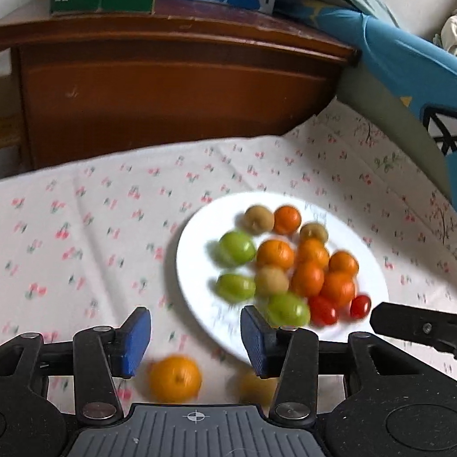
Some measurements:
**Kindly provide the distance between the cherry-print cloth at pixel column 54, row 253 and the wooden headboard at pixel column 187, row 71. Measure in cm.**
26.6

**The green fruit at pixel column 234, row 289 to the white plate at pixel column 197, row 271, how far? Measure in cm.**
3.6

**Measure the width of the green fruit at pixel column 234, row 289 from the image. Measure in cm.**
3.2

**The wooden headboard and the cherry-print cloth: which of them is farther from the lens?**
wooden headboard

